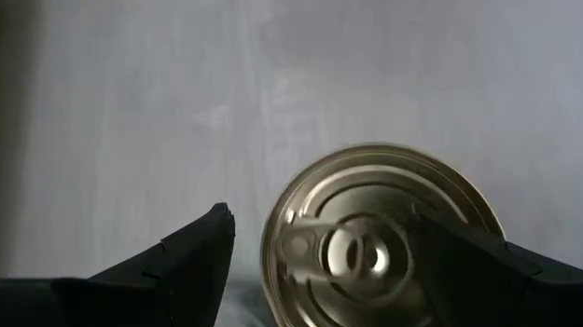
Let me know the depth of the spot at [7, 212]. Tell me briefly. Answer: Depth: 8.4 inches.
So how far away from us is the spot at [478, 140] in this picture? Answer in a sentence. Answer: The spot at [478, 140] sits about 5.9 inches away.
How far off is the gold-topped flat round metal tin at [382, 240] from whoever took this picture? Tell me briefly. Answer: Roughly 4.3 inches.
